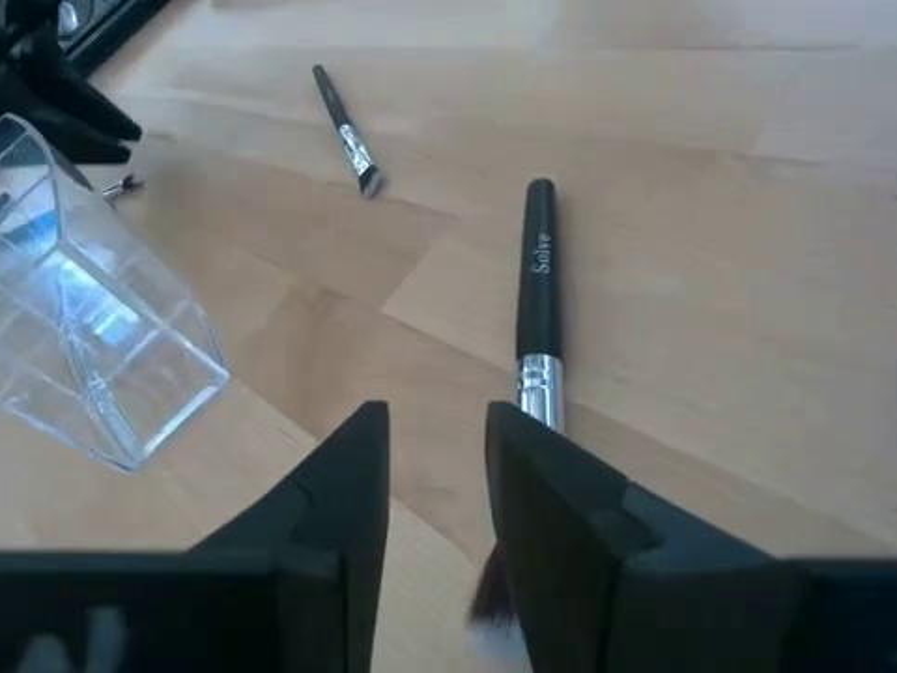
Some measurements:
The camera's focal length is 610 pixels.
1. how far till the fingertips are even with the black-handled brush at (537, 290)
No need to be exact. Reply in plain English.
Roughly 74 millimetres.
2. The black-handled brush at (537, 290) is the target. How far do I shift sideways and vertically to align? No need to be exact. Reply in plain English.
About 33 millimetres right and 6 millimetres up.
